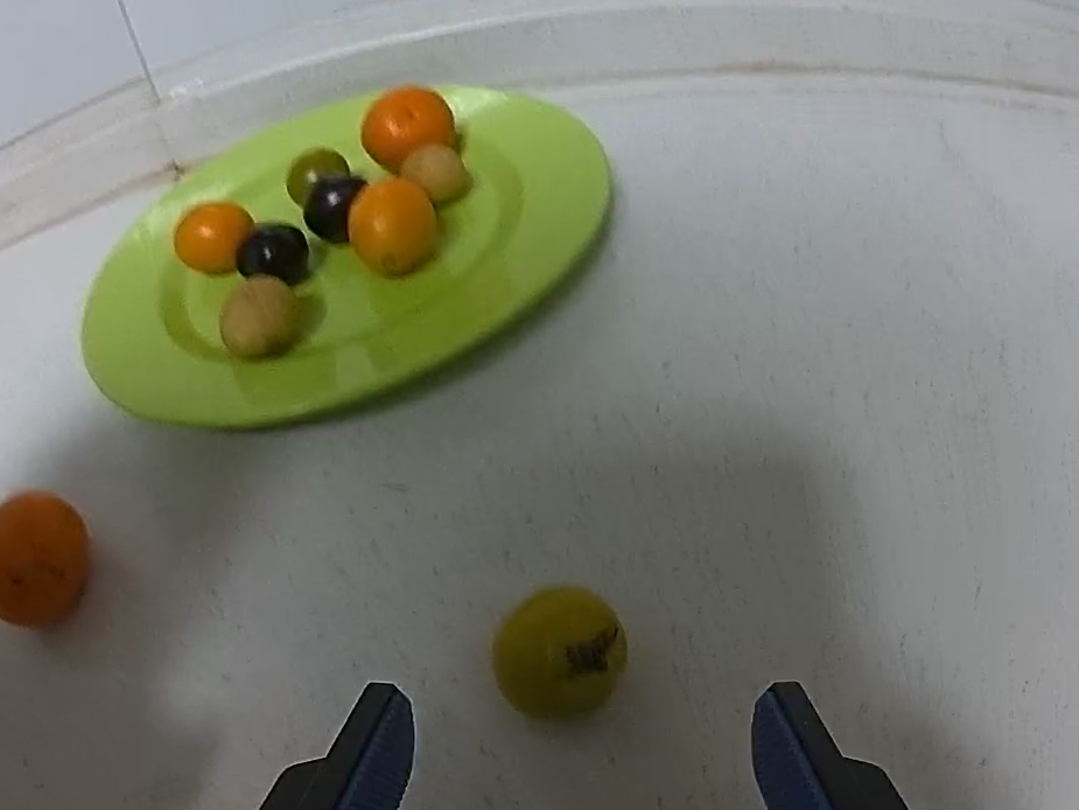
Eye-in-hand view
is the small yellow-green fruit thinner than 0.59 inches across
No.
